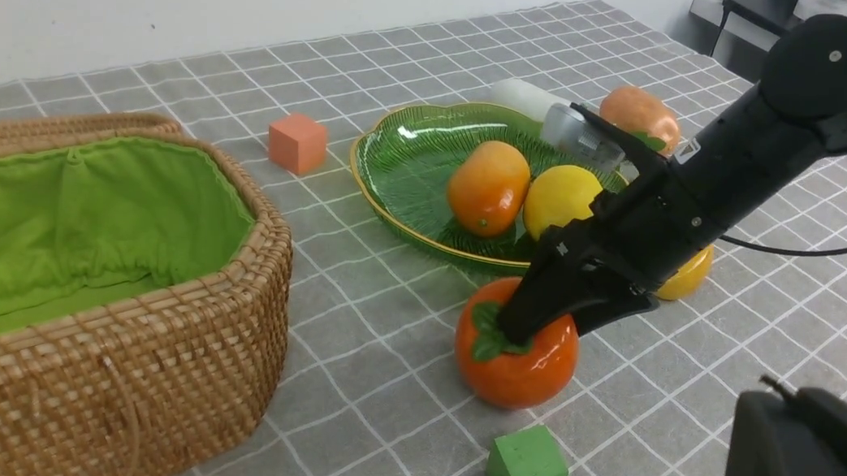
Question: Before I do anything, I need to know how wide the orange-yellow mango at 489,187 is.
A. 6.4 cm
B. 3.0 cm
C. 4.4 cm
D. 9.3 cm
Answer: A

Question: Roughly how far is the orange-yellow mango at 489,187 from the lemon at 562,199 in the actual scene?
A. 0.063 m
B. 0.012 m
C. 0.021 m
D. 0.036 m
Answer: A

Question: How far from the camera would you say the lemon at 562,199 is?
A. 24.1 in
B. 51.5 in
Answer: A

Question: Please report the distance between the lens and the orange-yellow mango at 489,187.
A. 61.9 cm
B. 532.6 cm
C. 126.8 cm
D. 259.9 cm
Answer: A

